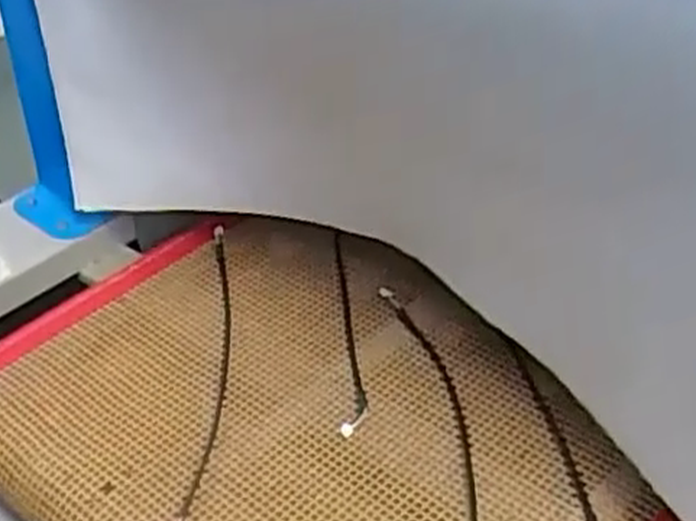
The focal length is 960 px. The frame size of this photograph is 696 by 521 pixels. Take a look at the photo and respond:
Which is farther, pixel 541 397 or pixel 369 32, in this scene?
pixel 541 397

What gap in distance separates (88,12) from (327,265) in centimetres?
23.0

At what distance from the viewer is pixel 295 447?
53.1 cm

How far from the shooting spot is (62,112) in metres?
0.712

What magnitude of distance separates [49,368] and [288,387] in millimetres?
153

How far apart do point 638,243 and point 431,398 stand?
14.9 cm

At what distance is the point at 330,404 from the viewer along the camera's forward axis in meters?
0.558

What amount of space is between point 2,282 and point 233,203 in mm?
169

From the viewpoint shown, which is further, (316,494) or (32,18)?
(32,18)

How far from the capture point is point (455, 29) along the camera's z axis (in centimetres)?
47.0

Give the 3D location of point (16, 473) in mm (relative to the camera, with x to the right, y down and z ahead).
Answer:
(-190, 122, 523)

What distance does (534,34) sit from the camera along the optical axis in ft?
1.437

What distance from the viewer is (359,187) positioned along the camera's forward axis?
0.595 meters

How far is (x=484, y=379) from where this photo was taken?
0.575m

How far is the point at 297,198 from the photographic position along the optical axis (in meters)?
0.612

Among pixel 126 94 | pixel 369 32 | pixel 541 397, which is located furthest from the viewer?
pixel 126 94

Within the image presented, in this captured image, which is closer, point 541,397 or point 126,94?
point 541,397

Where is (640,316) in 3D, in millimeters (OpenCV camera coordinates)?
(139, 29, 493)

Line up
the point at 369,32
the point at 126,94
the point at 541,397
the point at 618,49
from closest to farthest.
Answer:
1. the point at 618,49
2. the point at 369,32
3. the point at 541,397
4. the point at 126,94

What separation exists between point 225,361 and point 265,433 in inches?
2.56

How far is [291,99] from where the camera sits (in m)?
0.554

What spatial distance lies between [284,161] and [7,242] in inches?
8.94

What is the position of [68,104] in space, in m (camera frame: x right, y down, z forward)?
(-0.207, -0.114, 0.708)
